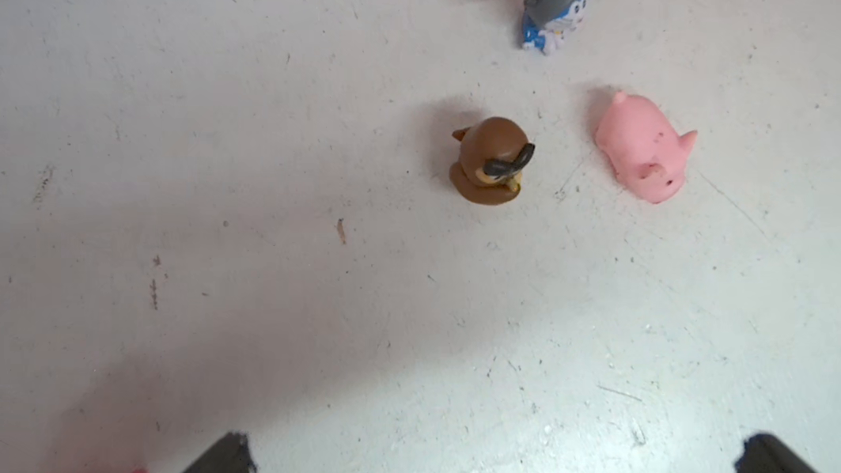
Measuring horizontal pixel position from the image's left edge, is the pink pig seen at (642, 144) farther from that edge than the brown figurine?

yes

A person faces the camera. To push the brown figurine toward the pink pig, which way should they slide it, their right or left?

left

